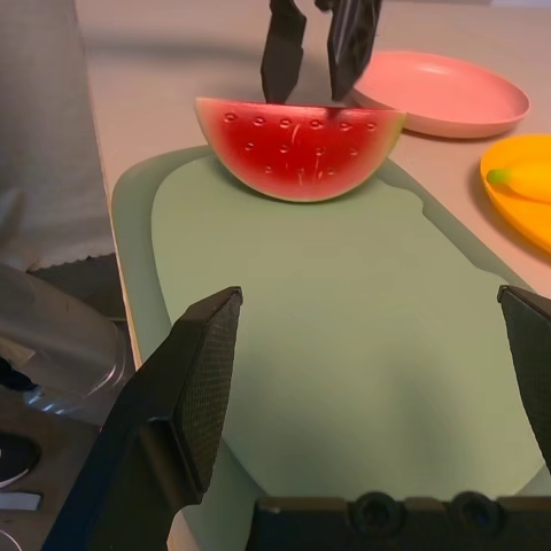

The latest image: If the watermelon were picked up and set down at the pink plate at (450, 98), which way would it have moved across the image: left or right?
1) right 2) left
1
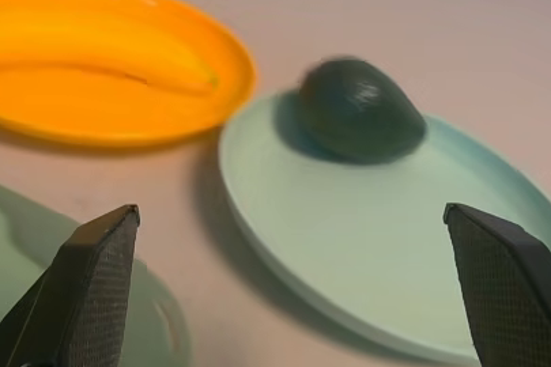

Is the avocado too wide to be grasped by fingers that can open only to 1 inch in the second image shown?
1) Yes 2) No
1
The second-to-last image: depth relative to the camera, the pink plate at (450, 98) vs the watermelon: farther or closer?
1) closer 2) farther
2
